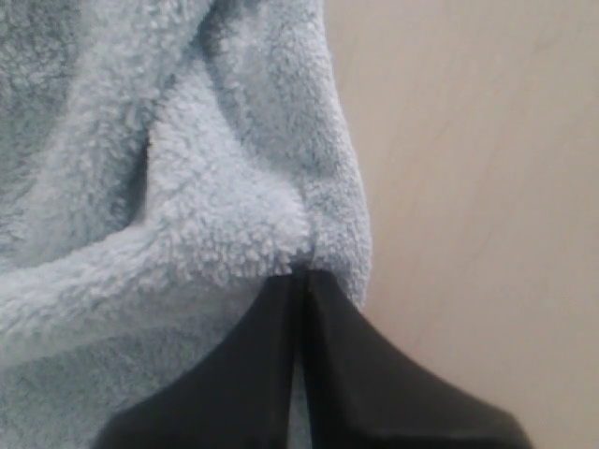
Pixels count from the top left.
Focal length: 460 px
I want to know how far the point at 270,136 is from the point at 229,242. I need it in inches. Digits only.
1.3
between the point at 270,136 and the point at 321,315 which is further from camera
point at 270,136
Is the point at 595,86 nearer than 3 inches to the camera or not? Reply YES or NO.
NO
is the point at 530,337 closer than 4 inches to the camera
Reply YES or NO.
NO
What's the range from the camera to the point at 222,317? I need it in inches. Digits only.
4.8
Tell me the distance from the camera to the point at 98,111. I need it in inches. Digits only.
4.6
How far from the point at 595,86 is the point at 530,337? I need it in inches. Digits only.
2.6
